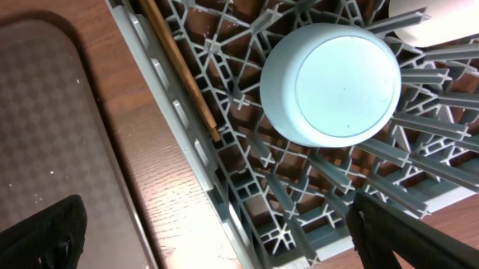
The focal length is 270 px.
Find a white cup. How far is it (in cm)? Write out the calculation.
Pixel: (329, 86)
Endpoints: (330, 24), (330, 147)
Size in pixels = 147 - 24 = 123 px
True size ≈ 10.0 cm
Distance from the camera = focal length · true size / size in pixels = 270 · 10.0 / 123 = 22.0 cm
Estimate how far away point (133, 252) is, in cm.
33.3
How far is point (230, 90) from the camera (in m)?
0.293
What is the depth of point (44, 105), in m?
0.303
